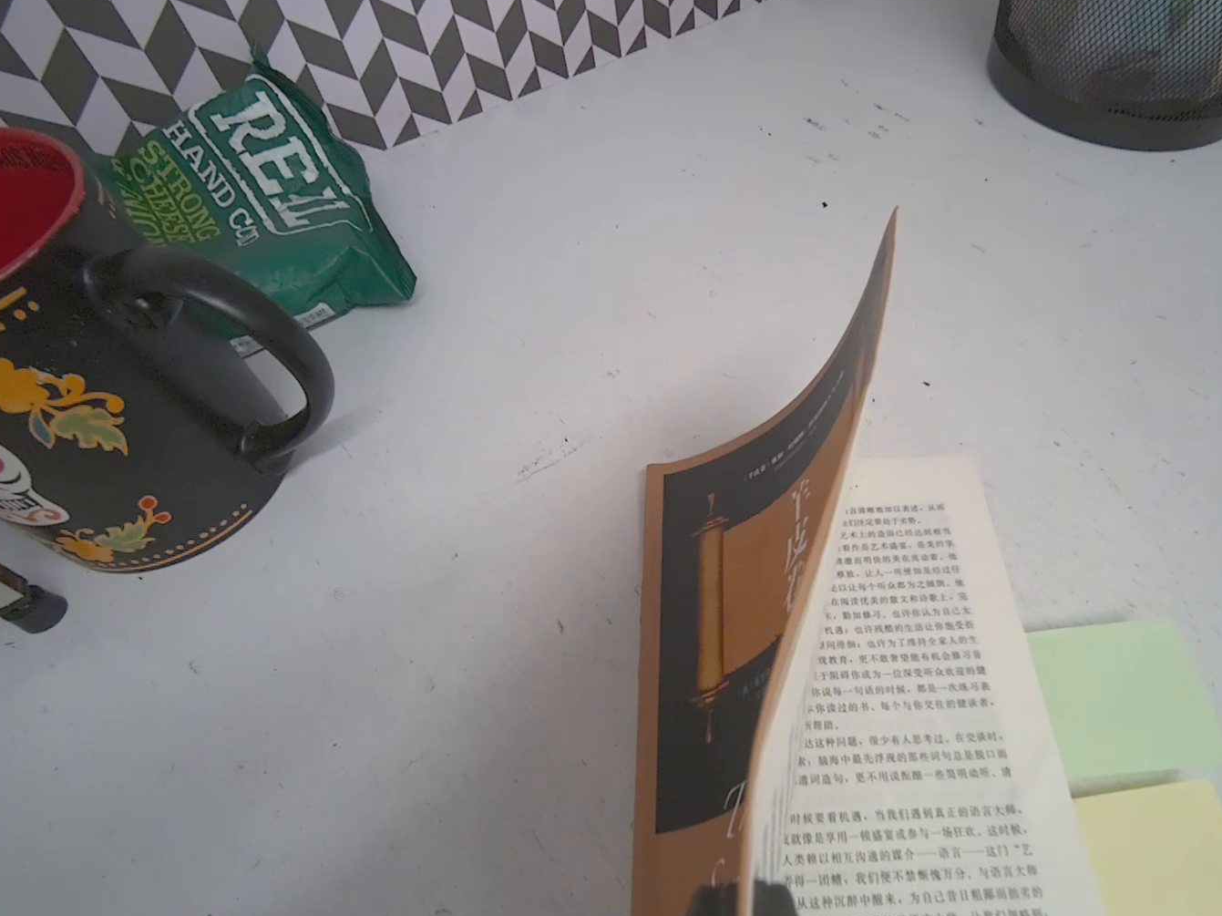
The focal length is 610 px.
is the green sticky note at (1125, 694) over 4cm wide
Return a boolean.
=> True
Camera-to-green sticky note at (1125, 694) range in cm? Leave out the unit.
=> 23.0
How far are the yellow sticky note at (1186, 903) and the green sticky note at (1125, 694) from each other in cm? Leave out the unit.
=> 6.5
